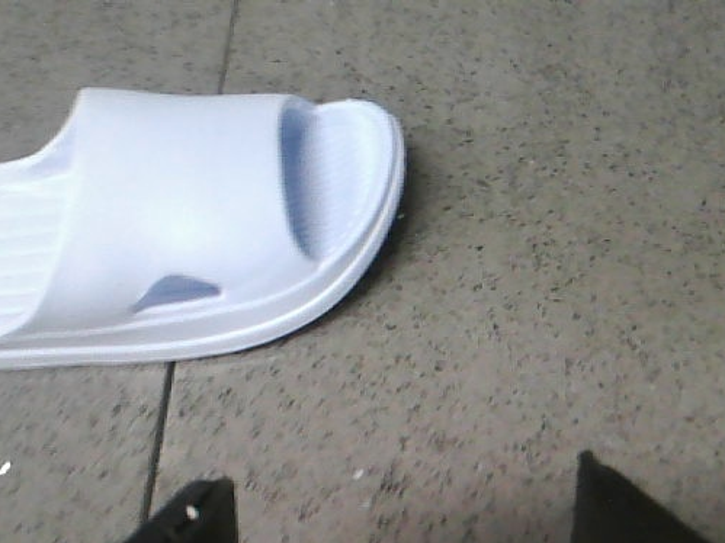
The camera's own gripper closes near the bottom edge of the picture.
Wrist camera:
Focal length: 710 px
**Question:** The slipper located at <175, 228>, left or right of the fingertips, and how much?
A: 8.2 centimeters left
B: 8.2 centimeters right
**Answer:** A

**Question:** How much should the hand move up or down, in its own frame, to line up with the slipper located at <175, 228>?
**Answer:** 1.4 centimeters up.

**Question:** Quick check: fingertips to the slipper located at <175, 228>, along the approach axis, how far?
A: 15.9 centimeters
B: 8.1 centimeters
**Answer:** A

